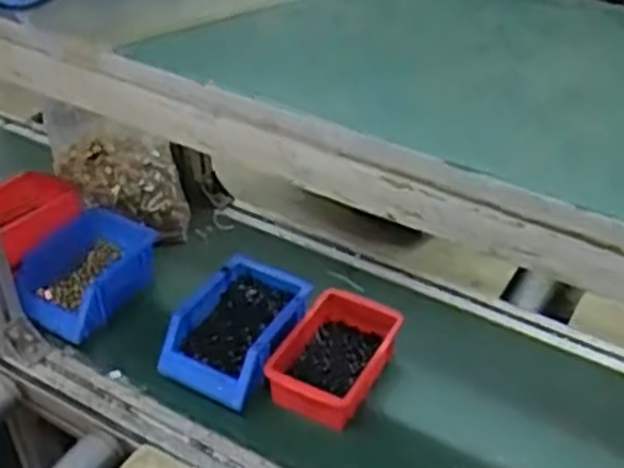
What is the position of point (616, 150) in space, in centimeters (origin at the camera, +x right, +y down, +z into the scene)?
(19.2, -5.3, 50.9)

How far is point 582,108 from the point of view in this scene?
1.814ft

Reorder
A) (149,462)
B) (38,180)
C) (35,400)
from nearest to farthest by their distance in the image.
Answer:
(149,462) → (35,400) → (38,180)

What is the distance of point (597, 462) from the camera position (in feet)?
2.506

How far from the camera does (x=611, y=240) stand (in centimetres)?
45.0

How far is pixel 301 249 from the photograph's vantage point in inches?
40.63

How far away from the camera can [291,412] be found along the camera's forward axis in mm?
827

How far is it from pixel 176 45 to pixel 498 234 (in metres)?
0.304

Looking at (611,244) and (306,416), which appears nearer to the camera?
(611,244)

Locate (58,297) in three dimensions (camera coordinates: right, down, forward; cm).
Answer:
(-29.7, 7.4, 95.6)

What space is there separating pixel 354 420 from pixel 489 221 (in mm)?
392

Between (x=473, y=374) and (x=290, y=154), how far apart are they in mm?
377

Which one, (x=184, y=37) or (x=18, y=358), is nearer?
(x=184, y=37)

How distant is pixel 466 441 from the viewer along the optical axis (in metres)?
0.782

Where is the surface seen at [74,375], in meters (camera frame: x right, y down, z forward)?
(-0.260, 0.156, 0.895)

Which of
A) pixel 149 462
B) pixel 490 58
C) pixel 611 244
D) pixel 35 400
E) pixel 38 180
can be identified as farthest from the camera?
pixel 38 180

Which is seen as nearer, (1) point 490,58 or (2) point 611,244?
(2) point 611,244

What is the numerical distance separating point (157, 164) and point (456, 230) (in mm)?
618

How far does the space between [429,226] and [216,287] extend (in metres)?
0.418

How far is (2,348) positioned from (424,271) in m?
0.503

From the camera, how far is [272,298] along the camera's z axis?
0.895m

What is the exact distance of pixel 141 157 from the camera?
105.2 centimetres

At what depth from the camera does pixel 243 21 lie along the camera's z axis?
66.7 centimetres
